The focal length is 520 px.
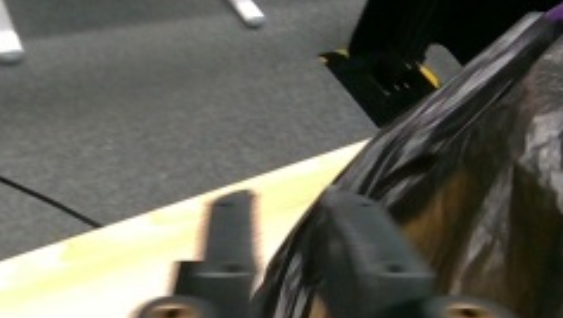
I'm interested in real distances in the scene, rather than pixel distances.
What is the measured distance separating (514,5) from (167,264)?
1.22 meters

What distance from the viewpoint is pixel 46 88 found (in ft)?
4.28

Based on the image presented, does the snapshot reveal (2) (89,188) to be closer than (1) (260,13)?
Yes

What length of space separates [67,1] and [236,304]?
1692 millimetres

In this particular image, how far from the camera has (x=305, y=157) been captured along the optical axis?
137.1 cm

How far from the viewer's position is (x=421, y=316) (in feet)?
0.24

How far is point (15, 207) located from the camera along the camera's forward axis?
105.6 centimetres

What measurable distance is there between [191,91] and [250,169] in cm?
30.4

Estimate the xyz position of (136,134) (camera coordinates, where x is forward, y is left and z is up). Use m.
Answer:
(1.277, 0.364, 0.061)

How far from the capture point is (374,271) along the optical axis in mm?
79

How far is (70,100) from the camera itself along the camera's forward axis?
1296 millimetres

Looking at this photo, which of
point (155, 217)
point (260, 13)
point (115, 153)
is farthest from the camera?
point (260, 13)

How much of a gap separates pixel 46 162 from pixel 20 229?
0.19 metres

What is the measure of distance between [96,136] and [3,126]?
216 mm

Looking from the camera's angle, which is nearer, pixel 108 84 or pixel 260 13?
pixel 108 84

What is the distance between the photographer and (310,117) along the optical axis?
147.9 cm

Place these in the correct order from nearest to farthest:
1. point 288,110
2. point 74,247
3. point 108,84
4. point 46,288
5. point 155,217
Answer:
point 46,288
point 74,247
point 155,217
point 108,84
point 288,110

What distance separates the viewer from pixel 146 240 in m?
0.39

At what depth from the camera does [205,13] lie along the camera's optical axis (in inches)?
66.66

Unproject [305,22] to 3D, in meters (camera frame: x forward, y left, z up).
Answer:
(1.791, -0.075, 0.453)

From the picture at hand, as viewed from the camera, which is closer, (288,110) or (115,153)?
(115,153)

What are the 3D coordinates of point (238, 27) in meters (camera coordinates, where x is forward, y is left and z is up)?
(1.684, 0.140, 0.417)

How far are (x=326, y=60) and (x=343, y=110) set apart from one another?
21.5 cm
